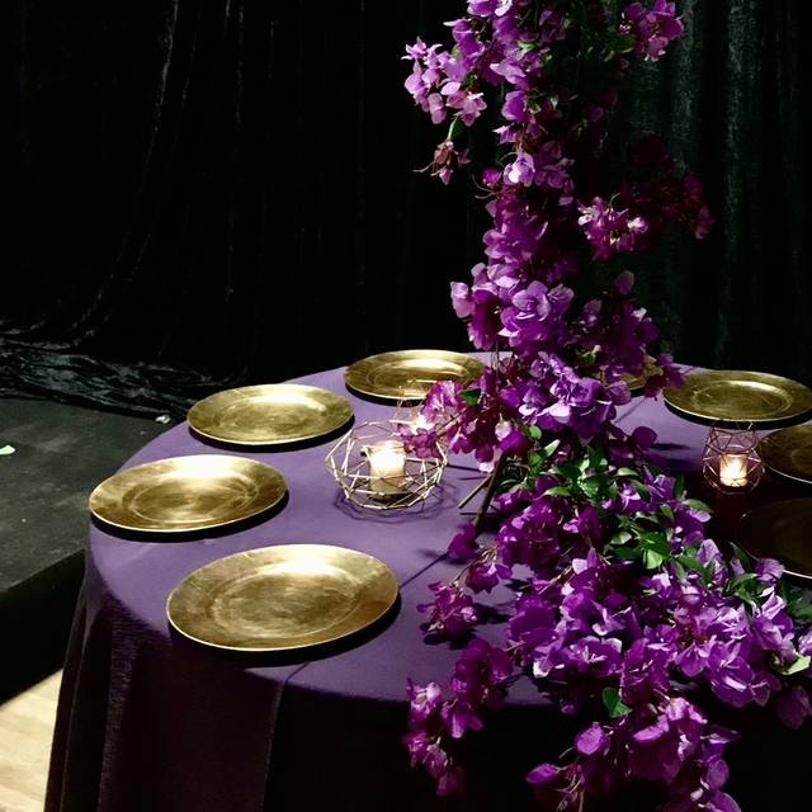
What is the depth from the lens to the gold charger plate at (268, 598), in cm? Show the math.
Opposite edges: (165, 614), (399, 584)
Actual size parallel to the image plane ≈ 27.0 cm
Size in pixels = √((399 − 165)² + (614 − 584)²) = 236 px
Focal length ≈ 1210 px
Depth = focal length × actual size ÷ size in pixels = 1210 × 27.0 ÷ 236 = 138.4 cm
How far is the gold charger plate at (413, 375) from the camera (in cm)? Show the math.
Opposite edges: (343, 378), (483, 371)
Actual size parallel to the image plane ≈ 24.6 cm
Size in pixels = √((483 − 343)² + (378 − 371)²) = 140 px
Depth = focal length × actual size ÷ size in pixels = 1210 × 24.6 ÷ 140 = 212.6 cm
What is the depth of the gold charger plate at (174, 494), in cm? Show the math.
Opposite edges: (87, 505), (286, 483)
Actual size parallel to the image plane ≈ 27.4 cm
Size in pixels = √((286 − 87)² + (505 − 483)²) = 200 px
Depth = focal length × actual size ÷ size in pixels = 1210 × 27.4 ÷ 200 = 165.8 cm
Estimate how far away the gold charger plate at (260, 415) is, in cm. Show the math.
Opposite edges: (186, 421), (353, 410)
Actual size parallel to the image plane ≈ 26.9 cm
Size in pixels = √((353 − 186)² + (421 − 410)²) = 167 px
Depth = focal length × actual size ÷ size in pixels = 1210 × 26.9 ÷ 167 = 194.9 cm
